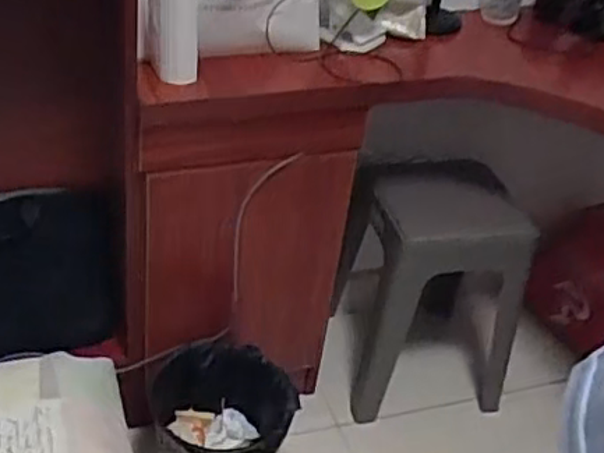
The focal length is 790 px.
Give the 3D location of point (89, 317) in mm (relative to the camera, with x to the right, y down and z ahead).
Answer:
(-406, 174, 1478)

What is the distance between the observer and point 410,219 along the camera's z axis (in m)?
1.802

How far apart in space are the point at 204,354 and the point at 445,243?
0.514 metres

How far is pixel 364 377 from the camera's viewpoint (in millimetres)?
1833

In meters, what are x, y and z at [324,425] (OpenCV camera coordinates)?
(0.043, 0.429, 1.735)

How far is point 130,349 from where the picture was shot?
1543 millimetres

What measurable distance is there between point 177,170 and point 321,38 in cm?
38.0

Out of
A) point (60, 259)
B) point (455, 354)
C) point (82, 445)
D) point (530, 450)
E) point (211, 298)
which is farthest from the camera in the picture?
point (455, 354)

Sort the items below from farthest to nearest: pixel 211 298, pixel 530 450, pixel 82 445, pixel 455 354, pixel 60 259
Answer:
pixel 455 354, pixel 530 450, pixel 211 298, pixel 60 259, pixel 82 445

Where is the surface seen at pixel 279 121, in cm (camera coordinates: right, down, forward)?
(-3.8, -17.1, 128.5)

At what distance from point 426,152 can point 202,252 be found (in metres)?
0.566

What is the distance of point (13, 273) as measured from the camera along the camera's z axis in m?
1.373

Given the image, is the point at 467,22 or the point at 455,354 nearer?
the point at 467,22

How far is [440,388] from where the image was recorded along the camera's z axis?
1.884 m

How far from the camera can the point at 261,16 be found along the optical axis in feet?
4.312

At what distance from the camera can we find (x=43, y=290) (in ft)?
4.628

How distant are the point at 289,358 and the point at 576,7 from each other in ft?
2.947

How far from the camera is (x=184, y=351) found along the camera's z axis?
151.4cm

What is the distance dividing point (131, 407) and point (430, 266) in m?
0.644

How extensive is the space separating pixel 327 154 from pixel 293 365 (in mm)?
540

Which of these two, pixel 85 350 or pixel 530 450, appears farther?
pixel 530 450

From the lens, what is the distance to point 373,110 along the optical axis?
4.457 feet

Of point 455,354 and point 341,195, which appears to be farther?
point 455,354
